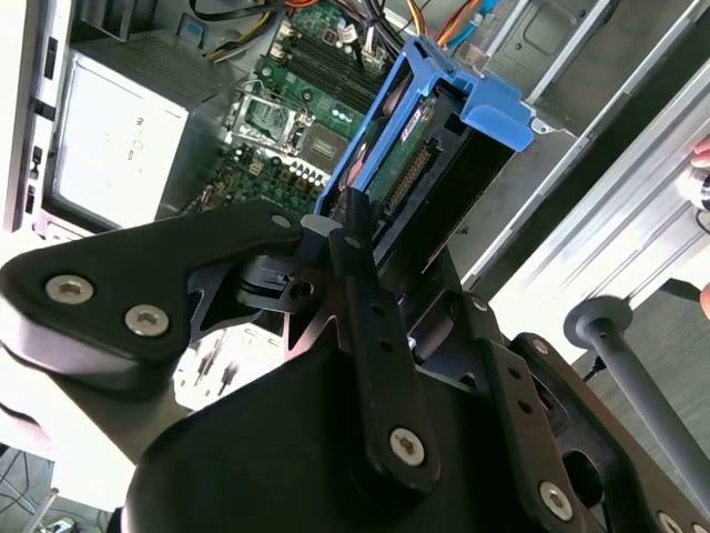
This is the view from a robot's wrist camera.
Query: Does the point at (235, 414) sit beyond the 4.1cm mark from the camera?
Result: Yes
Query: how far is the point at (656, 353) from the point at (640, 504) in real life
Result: They're about 194.8cm apart.
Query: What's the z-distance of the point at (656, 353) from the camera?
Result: Close to 165.7cm.
